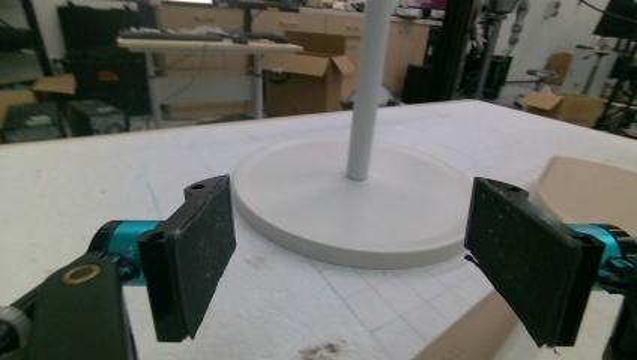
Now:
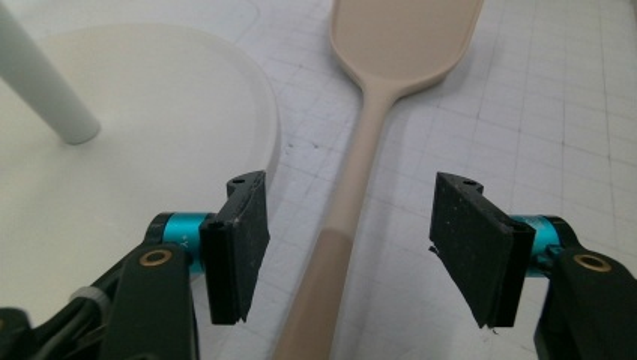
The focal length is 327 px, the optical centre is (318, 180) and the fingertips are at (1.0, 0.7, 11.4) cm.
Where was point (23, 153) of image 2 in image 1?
[323, 174]
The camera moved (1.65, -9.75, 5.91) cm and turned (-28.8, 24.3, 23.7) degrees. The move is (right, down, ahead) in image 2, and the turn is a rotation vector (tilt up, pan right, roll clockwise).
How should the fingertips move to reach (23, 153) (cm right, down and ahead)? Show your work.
Match in image 1: (323, 174)
Lens distortion: small
Corrected for the turn = (323, 174) rotated by (28.8, -24.3, -23.7) degrees = (122, 17)
Parallax in y = 17 - 153 = -136 px
Pixels from centre = 17 - 180 = -163 px
Depth = (focal length * move down - pixels from centre * move ahead) / parallax = (327 * (-9.75) - (-163) * 5.91) / (-136) = (-3188.25 - (-963.33)) / (-136) = -2224.92 / (-136) = 16.4 cm
Right of the camera ≈ -15.0 cm
Down from the camera ≈ -1.3 cm
Offset = (right, down, depth) - fingertips = (-15.0, -1.3, 16.4) - (1.0, 0.7, 11.4) = (-16.0, -2.0, 5.0) cm
Between the fingers? no
